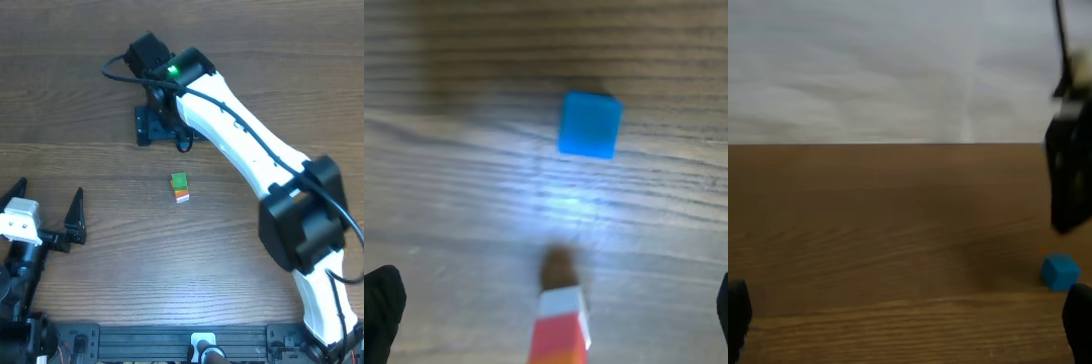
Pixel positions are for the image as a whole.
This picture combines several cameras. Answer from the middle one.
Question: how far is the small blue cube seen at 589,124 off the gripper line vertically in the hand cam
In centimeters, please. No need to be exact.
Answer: Up by 3 centimetres.

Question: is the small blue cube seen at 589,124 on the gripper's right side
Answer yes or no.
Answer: Yes.

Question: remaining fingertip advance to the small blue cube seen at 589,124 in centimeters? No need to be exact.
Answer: 7 centimetres.

